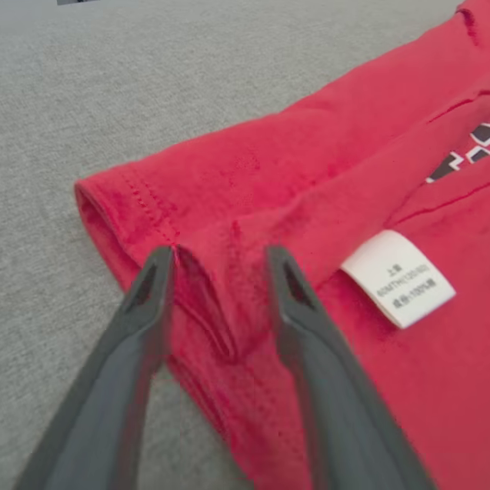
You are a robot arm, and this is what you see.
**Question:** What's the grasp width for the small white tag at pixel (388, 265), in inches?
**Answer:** Roughly 1.2 inches

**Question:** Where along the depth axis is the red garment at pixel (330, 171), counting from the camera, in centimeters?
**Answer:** Roughly 16.4 centimeters

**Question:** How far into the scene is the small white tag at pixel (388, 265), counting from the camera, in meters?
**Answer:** Roughly 0.123 meters

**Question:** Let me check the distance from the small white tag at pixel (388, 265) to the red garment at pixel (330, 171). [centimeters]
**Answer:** Roughly 5.6 centimeters

